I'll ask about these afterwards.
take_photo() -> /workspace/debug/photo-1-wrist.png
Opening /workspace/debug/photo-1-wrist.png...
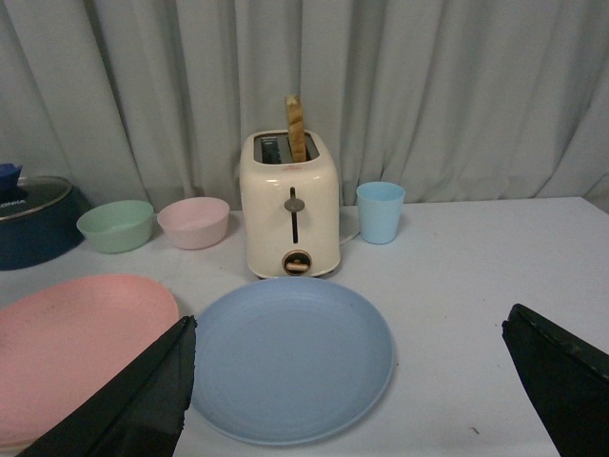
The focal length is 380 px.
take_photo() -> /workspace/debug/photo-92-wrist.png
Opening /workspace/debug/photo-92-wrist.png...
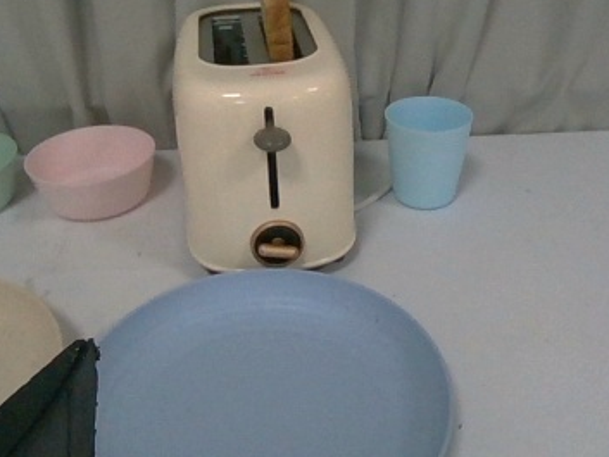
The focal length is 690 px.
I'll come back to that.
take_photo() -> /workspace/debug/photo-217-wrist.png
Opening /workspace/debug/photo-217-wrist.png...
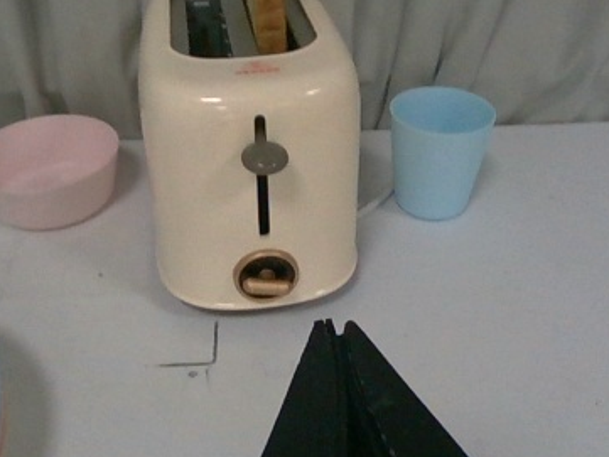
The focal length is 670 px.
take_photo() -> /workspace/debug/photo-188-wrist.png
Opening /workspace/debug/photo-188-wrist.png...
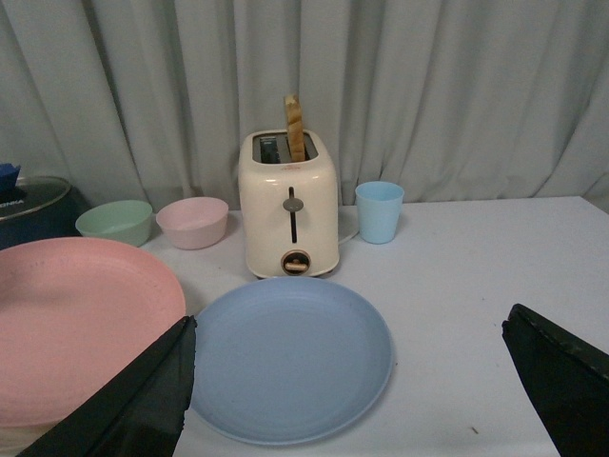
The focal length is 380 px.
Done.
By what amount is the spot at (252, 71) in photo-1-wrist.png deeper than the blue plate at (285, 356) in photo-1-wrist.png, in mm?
154 mm
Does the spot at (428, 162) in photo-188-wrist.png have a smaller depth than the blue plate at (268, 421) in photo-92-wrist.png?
no
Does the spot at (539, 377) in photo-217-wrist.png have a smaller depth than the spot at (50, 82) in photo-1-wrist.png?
yes
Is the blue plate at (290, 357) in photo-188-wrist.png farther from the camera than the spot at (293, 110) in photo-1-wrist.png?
no
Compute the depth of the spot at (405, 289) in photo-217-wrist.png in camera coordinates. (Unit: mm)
464 mm
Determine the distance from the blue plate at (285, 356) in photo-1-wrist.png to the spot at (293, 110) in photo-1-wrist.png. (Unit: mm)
303 mm
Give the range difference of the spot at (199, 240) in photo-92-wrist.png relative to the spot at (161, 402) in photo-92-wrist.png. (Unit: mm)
90 mm
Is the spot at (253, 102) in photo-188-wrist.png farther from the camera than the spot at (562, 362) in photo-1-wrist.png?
yes
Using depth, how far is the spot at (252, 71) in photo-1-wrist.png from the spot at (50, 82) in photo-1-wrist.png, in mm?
304 mm
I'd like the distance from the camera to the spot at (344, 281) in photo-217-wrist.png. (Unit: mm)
436 mm
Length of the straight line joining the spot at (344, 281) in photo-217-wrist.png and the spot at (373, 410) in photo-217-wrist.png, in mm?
356 mm
